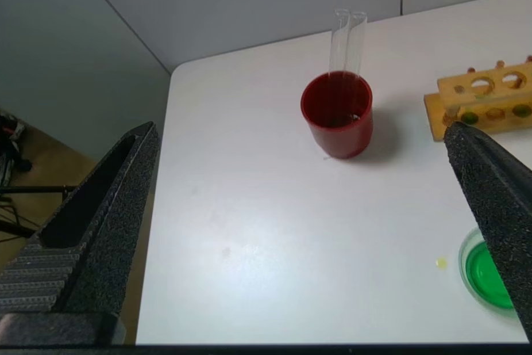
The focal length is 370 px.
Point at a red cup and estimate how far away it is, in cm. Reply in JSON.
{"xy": [337, 95], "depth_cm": 47.8}
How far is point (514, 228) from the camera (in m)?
0.09
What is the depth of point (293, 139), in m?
0.53
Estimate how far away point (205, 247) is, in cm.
48.9
